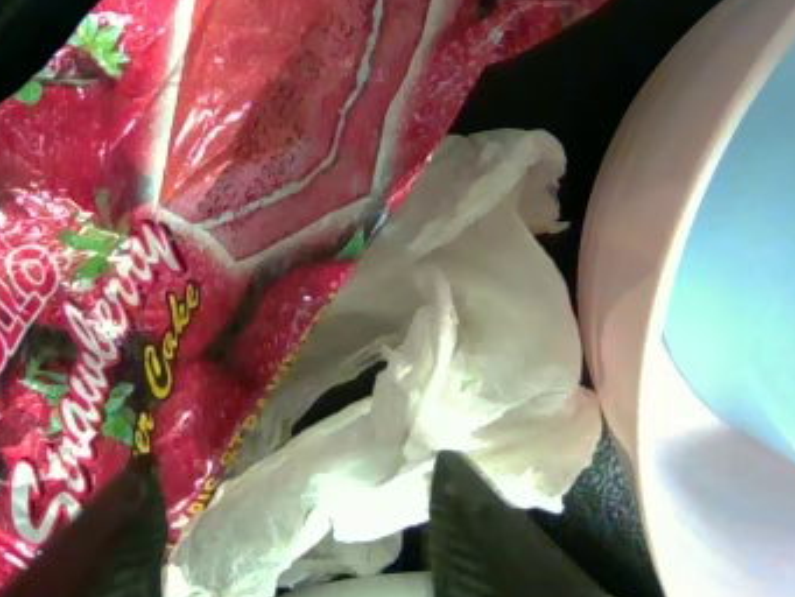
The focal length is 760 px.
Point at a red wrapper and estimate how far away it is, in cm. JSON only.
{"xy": [131, 241], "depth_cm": 10.7}
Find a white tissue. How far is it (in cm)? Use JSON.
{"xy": [448, 306], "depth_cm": 9.9}
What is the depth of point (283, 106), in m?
0.102
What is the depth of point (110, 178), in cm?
10.5
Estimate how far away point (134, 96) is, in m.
0.103
